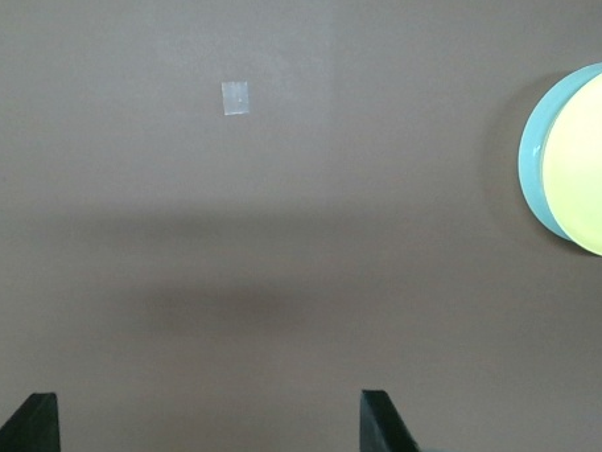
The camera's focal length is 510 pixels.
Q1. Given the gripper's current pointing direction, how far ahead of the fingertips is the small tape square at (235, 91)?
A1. 0.336m

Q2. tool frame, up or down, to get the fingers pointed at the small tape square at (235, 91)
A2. up

